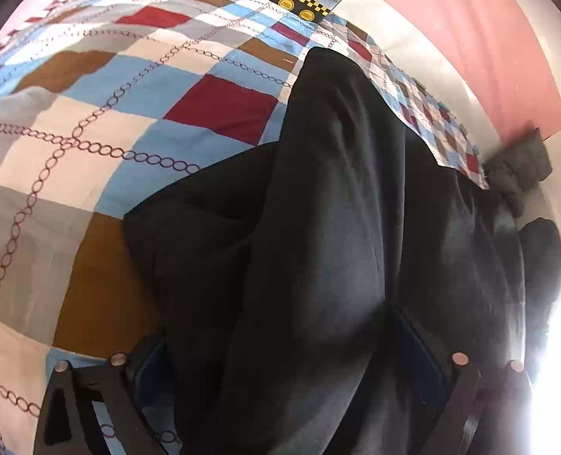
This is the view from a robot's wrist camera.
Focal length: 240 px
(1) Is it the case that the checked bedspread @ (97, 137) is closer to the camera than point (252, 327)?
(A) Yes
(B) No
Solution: B
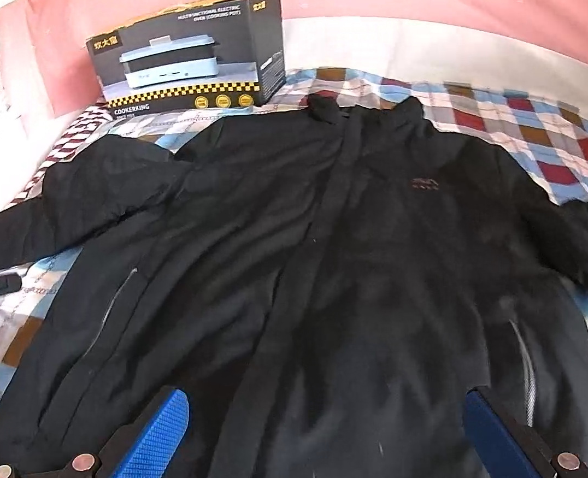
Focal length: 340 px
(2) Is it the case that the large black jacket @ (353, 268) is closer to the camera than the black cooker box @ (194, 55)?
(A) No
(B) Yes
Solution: B
